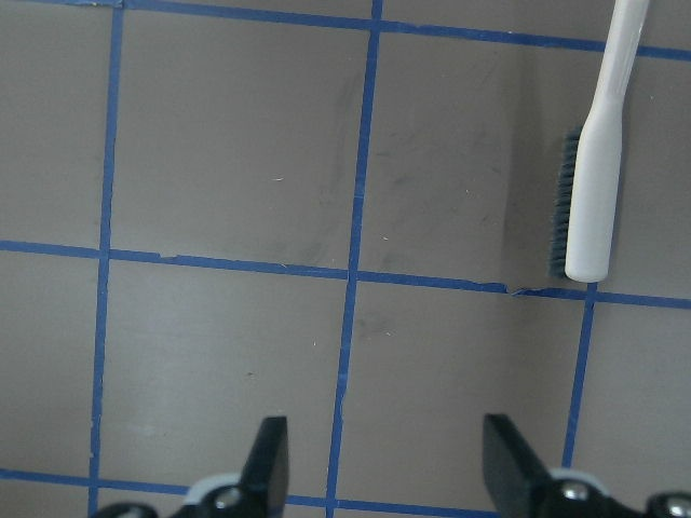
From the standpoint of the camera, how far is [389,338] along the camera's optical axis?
0.502m

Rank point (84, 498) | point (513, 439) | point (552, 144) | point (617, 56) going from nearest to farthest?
point (513, 439) → point (617, 56) → point (552, 144) → point (84, 498)

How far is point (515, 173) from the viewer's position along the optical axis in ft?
1.593

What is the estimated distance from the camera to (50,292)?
1.630 feet

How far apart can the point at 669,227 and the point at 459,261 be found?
0.687ft

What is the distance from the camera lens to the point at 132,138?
0.482 m

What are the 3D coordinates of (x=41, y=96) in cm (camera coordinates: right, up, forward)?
(-29.3, 15.8, 47.8)

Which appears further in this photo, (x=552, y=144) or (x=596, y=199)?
(x=552, y=144)

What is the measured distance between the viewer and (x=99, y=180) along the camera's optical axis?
0.486 m

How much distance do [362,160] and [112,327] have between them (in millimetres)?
298

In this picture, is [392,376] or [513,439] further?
[392,376]

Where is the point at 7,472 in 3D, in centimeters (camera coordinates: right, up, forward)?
(-35.3, -22.0, 51.6)

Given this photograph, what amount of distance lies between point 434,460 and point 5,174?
0.513m

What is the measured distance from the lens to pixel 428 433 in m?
0.513

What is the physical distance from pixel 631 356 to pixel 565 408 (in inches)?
3.31

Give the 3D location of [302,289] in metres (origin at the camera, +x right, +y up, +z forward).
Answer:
(-0.044, -0.029, 0.497)

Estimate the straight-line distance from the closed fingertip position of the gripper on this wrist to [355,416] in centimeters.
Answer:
36.4

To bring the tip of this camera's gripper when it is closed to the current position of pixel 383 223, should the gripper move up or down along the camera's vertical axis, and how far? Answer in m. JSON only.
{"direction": "up", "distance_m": 0.094}

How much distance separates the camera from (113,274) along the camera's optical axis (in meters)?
0.495

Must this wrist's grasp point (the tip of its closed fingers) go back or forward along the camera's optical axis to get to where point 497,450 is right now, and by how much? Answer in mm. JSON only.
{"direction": "back", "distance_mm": 23}

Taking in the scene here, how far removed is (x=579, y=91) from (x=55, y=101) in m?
0.501

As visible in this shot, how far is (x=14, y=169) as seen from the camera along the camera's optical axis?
0.485m

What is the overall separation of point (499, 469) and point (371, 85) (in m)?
0.408

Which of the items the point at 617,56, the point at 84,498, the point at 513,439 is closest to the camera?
the point at 513,439

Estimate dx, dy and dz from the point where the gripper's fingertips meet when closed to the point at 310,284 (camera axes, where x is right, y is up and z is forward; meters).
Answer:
(-0.048, 0.034, 0.336)

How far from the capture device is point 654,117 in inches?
18.90

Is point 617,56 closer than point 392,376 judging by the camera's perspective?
Yes
